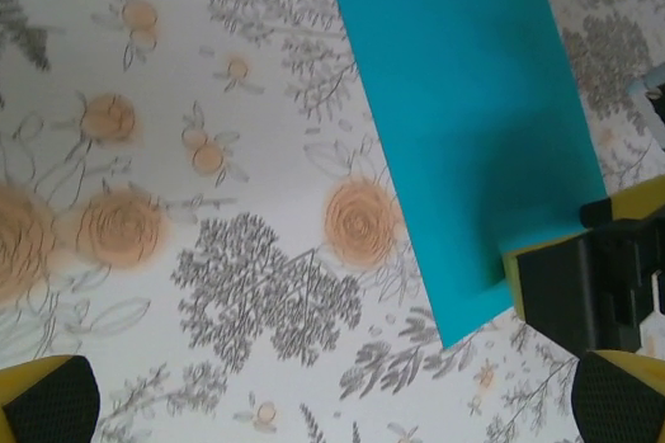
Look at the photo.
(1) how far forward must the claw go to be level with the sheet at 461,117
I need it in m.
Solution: 0.207 metres
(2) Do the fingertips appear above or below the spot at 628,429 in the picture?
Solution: above
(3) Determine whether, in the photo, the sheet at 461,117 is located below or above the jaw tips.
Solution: above
